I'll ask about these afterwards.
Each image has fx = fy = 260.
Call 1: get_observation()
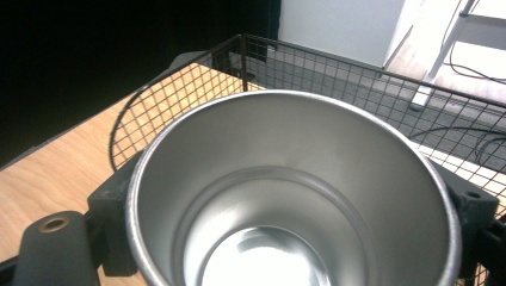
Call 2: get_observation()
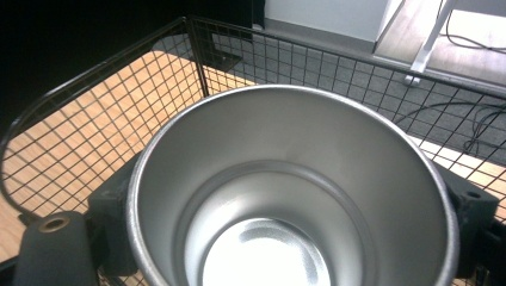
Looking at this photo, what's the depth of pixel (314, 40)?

Pixel (314, 40) is at a depth of 165cm.

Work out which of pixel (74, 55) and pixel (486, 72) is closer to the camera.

Of pixel (74, 55) and pixel (486, 72), the lower depth value goes to pixel (74, 55).

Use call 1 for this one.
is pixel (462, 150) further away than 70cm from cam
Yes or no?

yes

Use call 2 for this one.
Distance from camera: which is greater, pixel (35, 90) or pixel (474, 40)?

In terms of distance to the camera, between pixel (35, 90) and pixel (474, 40) the larger belongs to pixel (474, 40).

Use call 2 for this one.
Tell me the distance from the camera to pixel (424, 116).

The picture puts pixel (424, 116) at a depth of 114cm.

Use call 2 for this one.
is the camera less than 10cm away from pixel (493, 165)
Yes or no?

no

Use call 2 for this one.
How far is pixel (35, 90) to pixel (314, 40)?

The direct distance between pixel (35, 90) and pixel (314, 40) works out to 147cm.

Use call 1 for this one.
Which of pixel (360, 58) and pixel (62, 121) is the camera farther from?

Between pixel (62, 121) and pixel (360, 58), the one that lies farther from the camera is pixel (360, 58).

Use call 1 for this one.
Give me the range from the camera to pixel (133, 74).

Seen from the camera, pixel (133, 74) lies at a depth of 132cm.

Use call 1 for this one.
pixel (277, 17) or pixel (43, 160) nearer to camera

Of pixel (277, 17) and pixel (43, 160), the one in front from the camera's view is pixel (43, 160).

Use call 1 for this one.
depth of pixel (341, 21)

The picture puts pixel (341, 21) at a depth of 158cm.

